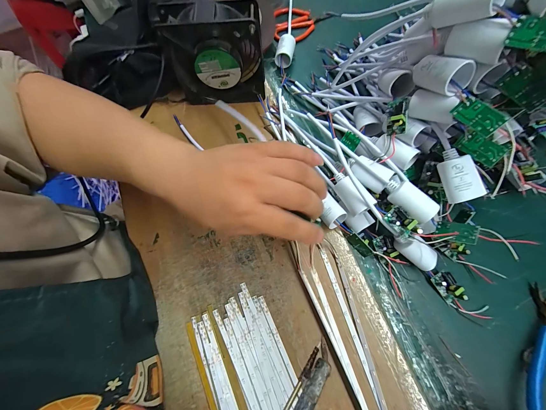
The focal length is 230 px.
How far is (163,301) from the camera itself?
0.922 feet

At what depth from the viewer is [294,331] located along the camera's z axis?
0.265 meters

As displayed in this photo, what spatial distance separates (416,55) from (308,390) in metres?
0.333

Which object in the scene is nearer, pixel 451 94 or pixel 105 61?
pixel 451 94

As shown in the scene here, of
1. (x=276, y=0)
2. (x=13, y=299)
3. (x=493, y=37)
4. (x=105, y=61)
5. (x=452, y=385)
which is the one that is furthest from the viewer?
(x=276, y=0)

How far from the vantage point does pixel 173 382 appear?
255 millimetres

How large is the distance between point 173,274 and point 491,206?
0.416 meters

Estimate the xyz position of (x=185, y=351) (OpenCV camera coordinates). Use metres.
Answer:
(-0.099, 0.165, 0.264)

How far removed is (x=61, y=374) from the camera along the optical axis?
6.49 inches

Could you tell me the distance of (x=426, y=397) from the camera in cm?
24.3

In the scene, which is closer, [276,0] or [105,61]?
[105,61]

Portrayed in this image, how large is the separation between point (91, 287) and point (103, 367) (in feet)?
0.205

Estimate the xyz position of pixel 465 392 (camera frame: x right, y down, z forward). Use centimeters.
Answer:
(20.2, 19.6, 24.5)

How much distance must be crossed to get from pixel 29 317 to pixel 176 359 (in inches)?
6.07

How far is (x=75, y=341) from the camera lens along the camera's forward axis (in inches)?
6.79

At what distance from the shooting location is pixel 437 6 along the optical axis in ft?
0.646

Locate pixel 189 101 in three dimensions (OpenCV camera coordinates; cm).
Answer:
(-13.1, -16.3, 36.7)

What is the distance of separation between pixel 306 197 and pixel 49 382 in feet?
0.737

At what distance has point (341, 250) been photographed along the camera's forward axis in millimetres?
292

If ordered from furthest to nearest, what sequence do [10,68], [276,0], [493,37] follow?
1. [276,0]
2. [10,68]
3. [493,37]

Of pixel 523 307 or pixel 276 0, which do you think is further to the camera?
pixel 276 0

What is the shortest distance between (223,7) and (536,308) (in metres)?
0.500

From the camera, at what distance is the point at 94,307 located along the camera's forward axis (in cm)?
19.2
